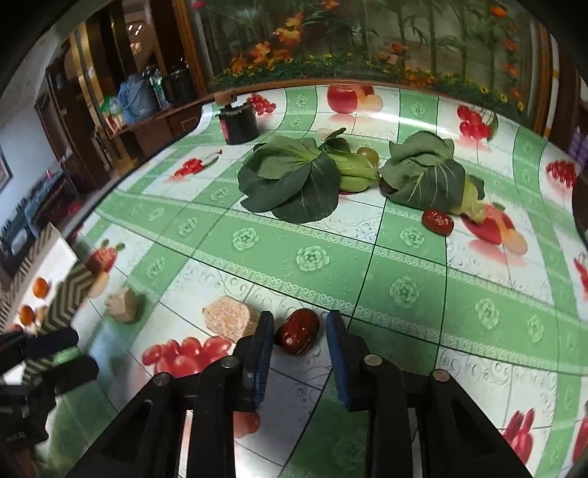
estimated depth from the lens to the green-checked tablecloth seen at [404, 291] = 13.6 cm
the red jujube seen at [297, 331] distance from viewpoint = 11.2 cm
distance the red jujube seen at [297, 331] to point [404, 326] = 6.5 cm
